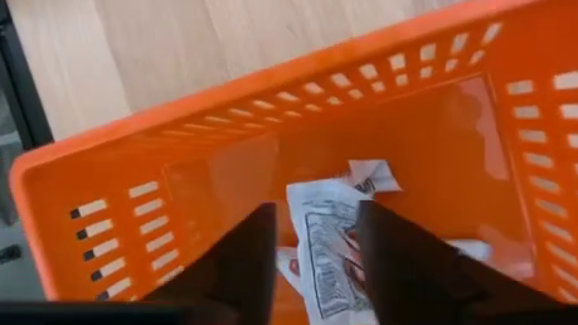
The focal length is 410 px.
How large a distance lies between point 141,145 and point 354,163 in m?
0.07

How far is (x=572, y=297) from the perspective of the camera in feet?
0.40

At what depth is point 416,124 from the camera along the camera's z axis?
5.38 inches

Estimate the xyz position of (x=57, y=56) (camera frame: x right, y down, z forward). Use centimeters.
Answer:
(-10.2, -4.7, 17.4)

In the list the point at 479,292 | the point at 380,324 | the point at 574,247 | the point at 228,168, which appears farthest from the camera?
the point at 228,168

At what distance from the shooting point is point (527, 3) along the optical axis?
74mm

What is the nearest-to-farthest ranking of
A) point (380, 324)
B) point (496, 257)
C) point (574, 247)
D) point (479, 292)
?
point (479, 292), point (380, 324), point (574, 247), point (496, 257)

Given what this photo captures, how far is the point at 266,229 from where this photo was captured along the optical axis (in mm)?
86

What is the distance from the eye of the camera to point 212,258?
0.236 ft

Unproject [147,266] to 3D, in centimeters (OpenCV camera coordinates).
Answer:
(-5.2, 3.8, 15.0)

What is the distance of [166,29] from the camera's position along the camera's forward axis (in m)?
0.16

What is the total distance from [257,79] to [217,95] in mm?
11

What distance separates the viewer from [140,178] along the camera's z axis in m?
0.15

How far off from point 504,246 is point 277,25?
0.349 feet

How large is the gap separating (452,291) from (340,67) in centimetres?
4.9

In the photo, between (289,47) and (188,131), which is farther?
(289,47)

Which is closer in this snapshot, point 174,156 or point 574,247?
point 574,247

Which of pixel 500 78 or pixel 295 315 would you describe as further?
pixel 295 315

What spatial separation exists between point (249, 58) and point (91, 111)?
76 millimetres

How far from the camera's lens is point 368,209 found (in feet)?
0.33

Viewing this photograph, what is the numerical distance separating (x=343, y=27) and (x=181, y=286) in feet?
0.35

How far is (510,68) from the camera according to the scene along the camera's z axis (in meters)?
0.12

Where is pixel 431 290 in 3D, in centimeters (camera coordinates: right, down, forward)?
(2.3, 2.0, 6.7)
